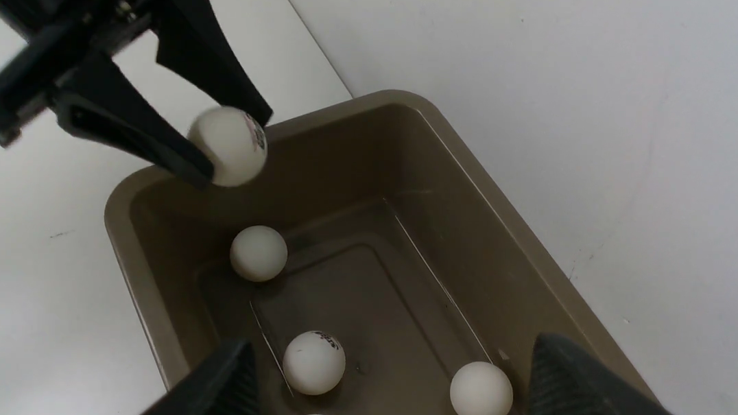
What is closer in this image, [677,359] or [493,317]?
[677,359]

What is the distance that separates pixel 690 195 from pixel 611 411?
0.716 feet

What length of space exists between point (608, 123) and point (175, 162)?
0.206 m

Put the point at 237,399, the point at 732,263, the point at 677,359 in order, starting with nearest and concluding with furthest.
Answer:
the point at 237,399
the point at 732,263
the point at 677,359

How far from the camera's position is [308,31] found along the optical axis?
0.607 metres

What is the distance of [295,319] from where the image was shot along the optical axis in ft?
1.447

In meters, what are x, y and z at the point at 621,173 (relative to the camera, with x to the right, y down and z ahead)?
(0.124, -0.017, 0.306)

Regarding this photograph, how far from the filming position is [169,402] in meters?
0.090

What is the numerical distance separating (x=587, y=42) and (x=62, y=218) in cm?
38.5

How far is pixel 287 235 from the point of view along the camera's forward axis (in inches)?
18.84

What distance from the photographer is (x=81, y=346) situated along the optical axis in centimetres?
41.8

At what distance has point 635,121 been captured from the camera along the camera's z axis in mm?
286

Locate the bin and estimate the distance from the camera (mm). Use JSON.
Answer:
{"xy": [129, 236], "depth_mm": 365}

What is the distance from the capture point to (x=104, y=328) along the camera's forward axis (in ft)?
1.399

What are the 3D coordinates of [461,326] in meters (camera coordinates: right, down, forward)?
(0.068, 0.087, 0.450)

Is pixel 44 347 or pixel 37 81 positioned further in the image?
pixel 44 347

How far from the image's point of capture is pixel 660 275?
30.8 cm
